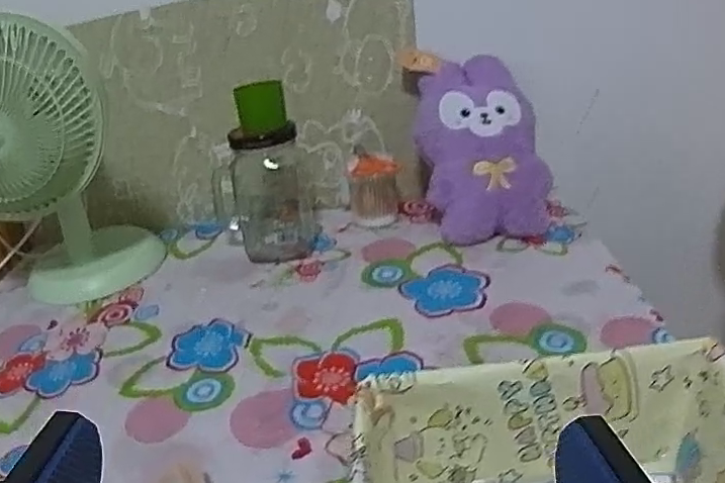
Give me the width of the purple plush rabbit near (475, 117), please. About 0.119m across.
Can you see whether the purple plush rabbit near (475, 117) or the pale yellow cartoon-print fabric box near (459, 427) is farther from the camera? The purple plush rabbit is deeper.
